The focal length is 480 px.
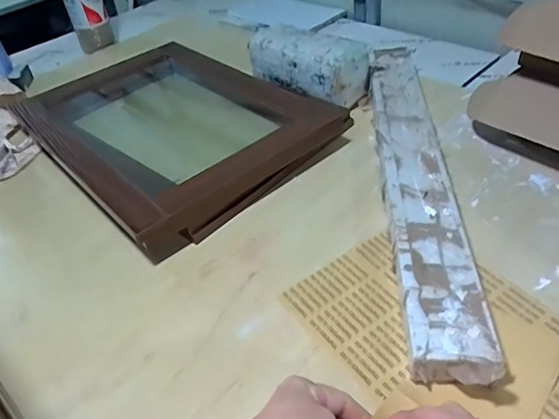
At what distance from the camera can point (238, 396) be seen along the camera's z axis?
462 millimetres

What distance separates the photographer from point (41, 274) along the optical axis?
624mm

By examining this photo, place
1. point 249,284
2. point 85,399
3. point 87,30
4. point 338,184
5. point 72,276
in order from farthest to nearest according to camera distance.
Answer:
point 87,30 > point 338,184 > point 72,276 > point 249,284 > point 85,399

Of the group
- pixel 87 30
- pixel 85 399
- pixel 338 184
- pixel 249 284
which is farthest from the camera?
pixel 87 30

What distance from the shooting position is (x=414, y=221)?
0.56 metres

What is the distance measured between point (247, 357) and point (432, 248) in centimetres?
23.2

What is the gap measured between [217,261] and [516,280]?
349 millimetres

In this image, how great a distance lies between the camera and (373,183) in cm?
68.9

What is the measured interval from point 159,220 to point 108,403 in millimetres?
206

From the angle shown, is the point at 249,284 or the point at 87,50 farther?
the point at 87,50

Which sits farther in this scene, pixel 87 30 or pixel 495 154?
pixel 87 30

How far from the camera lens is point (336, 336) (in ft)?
1.62

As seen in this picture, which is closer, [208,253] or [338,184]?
[208,253]

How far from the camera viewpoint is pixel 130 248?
617 millimetres

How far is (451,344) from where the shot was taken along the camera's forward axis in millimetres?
436

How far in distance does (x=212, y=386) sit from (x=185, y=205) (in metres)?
0.22

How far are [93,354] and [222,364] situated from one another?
0.14 m

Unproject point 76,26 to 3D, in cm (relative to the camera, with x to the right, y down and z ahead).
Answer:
(-48.3, -43.4, 112.7)

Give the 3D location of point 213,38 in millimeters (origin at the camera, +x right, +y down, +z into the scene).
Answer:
(-181, -472, 1314)

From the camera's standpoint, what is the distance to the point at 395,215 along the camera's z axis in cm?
57.5

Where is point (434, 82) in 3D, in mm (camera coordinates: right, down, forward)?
(294, -240, 900)

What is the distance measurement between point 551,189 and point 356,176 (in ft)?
0.85

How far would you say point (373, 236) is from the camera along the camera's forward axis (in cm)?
61.3
